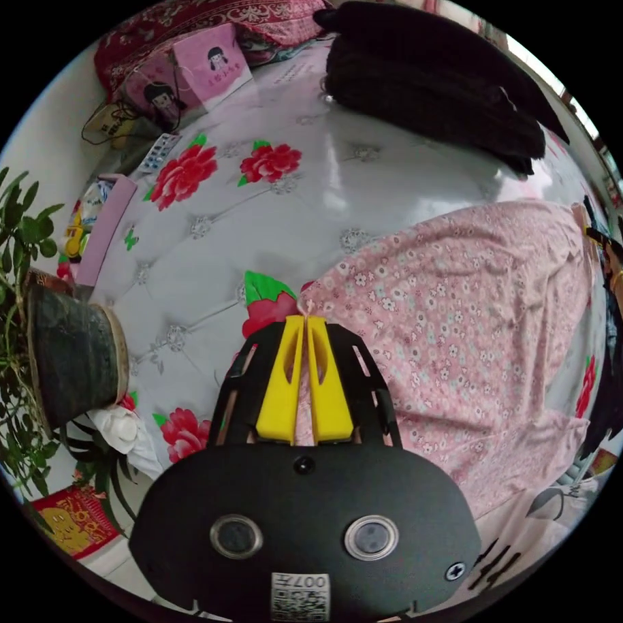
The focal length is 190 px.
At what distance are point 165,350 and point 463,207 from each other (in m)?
0.445

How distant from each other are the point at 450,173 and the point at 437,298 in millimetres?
198

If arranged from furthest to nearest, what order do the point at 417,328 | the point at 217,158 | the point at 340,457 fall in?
the point at 217,158, the point at 417,328, the point at 340,457

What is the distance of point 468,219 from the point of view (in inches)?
6.97

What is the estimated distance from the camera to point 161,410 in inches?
8.08

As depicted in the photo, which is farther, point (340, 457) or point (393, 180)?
point (393, 180)

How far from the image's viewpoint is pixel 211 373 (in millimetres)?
200

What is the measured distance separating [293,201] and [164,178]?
27.3cm

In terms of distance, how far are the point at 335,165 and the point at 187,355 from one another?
0.304m

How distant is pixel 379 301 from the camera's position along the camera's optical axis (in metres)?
0.191

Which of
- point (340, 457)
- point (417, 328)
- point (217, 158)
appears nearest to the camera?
point (340, 457)

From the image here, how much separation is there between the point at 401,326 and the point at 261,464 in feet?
0.599

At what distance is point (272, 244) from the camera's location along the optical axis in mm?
203

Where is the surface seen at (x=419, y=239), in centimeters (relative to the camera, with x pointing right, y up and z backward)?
(12.2, 8.1, -18.8)

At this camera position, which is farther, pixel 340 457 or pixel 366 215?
pixel 366 215

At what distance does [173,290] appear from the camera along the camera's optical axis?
212mm

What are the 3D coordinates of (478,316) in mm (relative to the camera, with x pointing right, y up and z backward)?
(205, -4, -182)

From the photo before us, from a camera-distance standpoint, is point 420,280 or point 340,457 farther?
point 420,280

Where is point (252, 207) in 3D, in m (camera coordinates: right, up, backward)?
(-0.072, 0.128, -0.209)

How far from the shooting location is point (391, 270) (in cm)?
19.2

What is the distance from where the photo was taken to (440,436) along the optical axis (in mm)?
172

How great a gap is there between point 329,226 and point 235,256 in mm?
111

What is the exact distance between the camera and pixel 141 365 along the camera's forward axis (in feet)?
0.700
